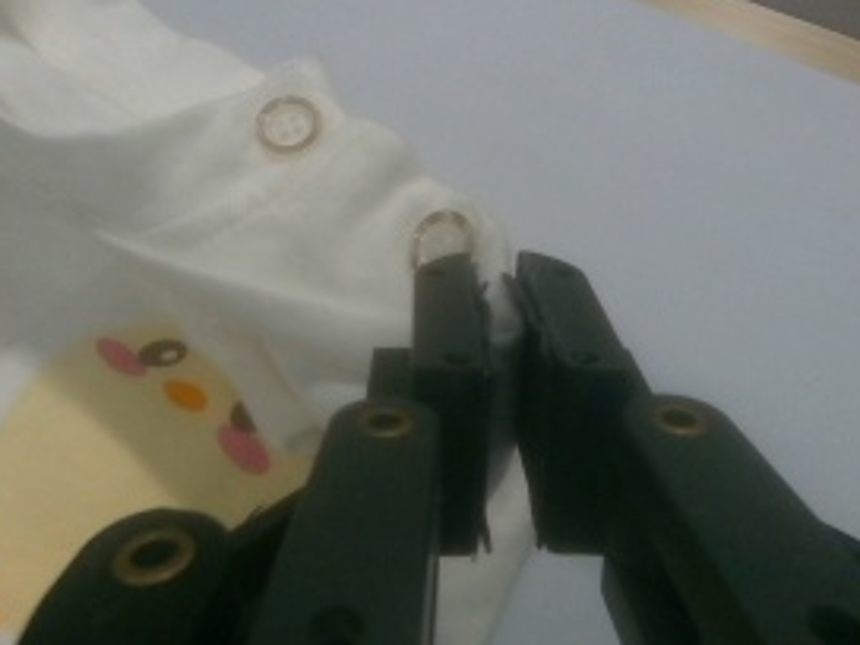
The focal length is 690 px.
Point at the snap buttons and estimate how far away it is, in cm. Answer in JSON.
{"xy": [286, 121], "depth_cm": 12.3}
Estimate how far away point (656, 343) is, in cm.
20.8
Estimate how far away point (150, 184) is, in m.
0.122
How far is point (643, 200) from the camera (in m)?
0.252
